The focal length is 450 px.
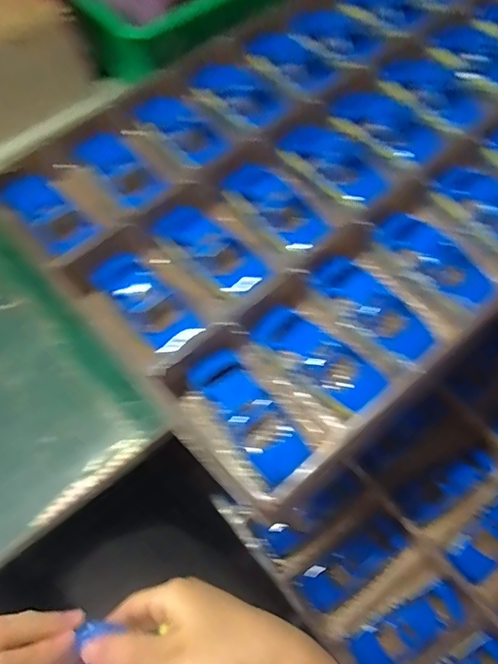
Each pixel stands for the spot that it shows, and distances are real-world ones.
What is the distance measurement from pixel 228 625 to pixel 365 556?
0.293 m

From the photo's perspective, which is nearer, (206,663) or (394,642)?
(206,663)

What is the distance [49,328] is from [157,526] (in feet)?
0.797

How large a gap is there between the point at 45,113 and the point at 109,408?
422mm

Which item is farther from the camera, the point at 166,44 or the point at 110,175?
the point at 166,44

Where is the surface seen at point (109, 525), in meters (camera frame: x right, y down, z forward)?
(-0.153, 0.222, 0.505)

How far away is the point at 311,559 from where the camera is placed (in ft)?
1.570

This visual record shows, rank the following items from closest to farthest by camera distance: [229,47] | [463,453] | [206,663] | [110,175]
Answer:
[206,663], [463,453], [110,175], [229,47]

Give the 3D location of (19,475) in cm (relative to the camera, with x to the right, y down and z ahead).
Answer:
(-19.4, 13.0, 40.9)

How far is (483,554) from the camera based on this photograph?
0.440 m

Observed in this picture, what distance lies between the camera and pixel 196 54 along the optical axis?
0.625 meters

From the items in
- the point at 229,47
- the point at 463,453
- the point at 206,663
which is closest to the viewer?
the point at 206,663

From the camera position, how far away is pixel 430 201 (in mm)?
468

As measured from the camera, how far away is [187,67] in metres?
0.624

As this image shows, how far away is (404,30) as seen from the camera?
0.601m

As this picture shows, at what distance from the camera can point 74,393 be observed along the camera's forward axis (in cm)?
44.7

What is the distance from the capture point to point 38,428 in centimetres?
43.2

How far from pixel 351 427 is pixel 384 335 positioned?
4.16 inches

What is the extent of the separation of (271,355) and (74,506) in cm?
21.2

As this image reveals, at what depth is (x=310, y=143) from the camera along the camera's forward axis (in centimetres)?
53.5

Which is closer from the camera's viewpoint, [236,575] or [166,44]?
[236,575]

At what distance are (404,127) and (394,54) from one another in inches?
4.10

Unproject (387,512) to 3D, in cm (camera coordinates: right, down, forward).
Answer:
(16.6, 21.8, 49.1)
